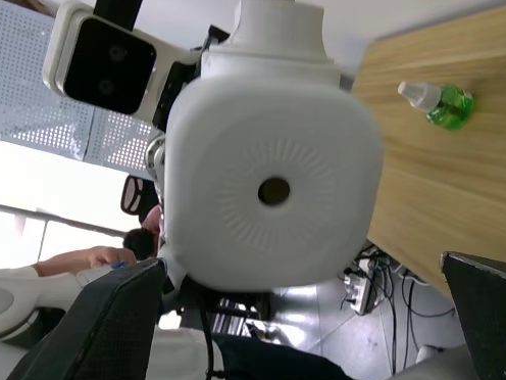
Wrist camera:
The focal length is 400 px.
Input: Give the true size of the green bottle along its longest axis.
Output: 0.081 metres
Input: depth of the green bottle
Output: 0.419 metres
